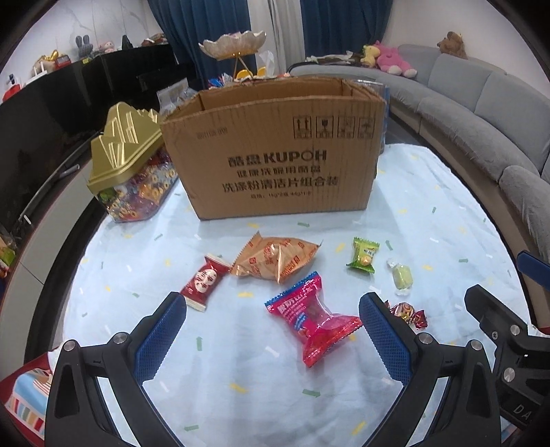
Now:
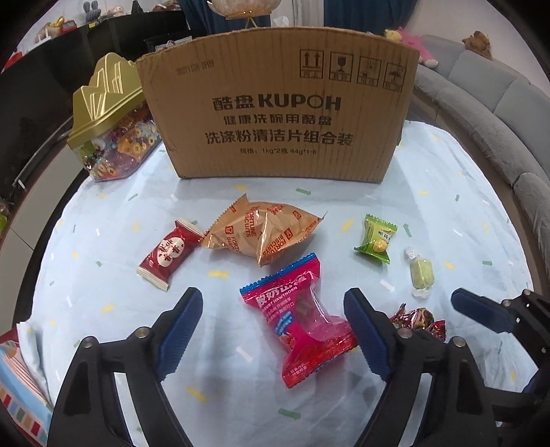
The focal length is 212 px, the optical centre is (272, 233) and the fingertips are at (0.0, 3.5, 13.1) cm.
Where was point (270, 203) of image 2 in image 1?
[280, 238]
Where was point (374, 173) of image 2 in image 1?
[358, 202]
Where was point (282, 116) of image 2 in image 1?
[282, 168]
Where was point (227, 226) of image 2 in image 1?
[250, 257]
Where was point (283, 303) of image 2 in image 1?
[298, 308]
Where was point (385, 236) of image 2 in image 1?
[370, 252]
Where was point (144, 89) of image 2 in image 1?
[168, 147]
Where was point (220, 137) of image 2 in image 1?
[234, 187]
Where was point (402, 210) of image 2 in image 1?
[384, 229]
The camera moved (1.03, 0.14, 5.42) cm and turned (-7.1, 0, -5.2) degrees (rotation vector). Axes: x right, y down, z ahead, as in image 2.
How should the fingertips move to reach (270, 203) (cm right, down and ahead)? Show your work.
In image 1: (280, 238)
Lens distortion: small
Corrected for the turn = (280, 238) rotated by (7.1, 0, 5.2) degrees = (281, 212)
Parallax in x = 281 - 270 = 11 px
Pixels from centre = 281 - 272 = 9 px
Depth = (focal length * move right - pixels from centre * move ahead) / parallax = (212 * 1.03 - 9 * 5.42) / 11 = (218.36 - 48.78) / 11 = 169.58 / 11 = 15.4 cm
Right of the camera = (x - centre x) * depth / focal length = (270 - 272) * 15.4 / 212 = -0.1 cm
Down from the camera = (y - centre y) * depth / focal length = (203 - 233) * 15.4 / 212 = -2.2 cm
From the fingertips = (right, down, depth) - fingertips = (-0.1, -2.2, 15.4) - (0.0, 3.5, 13.1) = (-0.1, -5.7, 2.3) cm
Would closing now pinch that exact spot? no
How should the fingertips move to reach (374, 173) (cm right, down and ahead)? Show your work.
In image 1: (358, 202)
Lens distortion: too large to triangulate
Depth by eye: about 19.2 cm
Right of the camera: about 10.5 cm
Down from the camera: about -6.2 cm
From the fingertips = (right, down, depth) - fingertips = (10.5, -6.2, 19.2) - (0.0, 3.5, 13.1) = (10.5, -9.7, 6.1) cm
Would closing now pinch that exact spot? no
